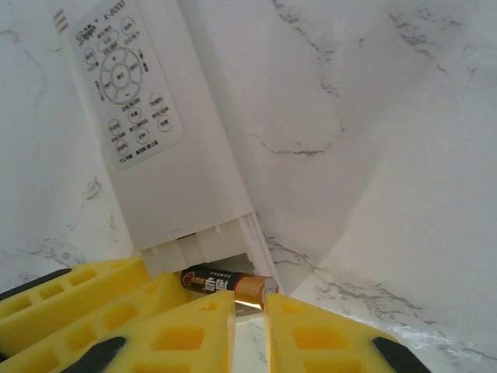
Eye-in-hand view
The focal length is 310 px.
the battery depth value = 9.9 centimetres
